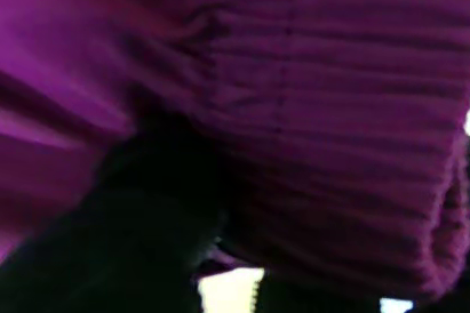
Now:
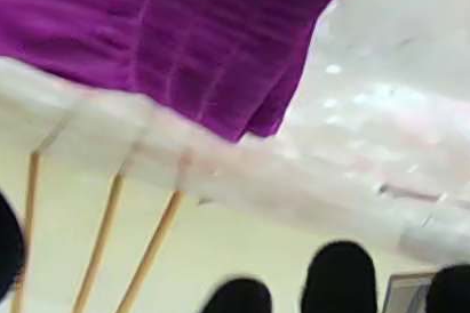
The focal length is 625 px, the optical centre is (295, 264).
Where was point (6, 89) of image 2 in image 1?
out of view
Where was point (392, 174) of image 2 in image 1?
out of view
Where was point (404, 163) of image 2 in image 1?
out of view
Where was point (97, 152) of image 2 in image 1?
out of view
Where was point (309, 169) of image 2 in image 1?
out of view
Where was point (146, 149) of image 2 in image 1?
out of view
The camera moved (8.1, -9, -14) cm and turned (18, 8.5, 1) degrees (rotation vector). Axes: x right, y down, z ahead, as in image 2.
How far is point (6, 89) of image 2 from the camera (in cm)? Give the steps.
Match in image 1: out of view, so can't triangulate
Estimated depth: about 46.3 cm
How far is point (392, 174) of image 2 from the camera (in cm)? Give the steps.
Match in image 1: out of view, so can't triangulate
Estimated depth: about 35.2 cm
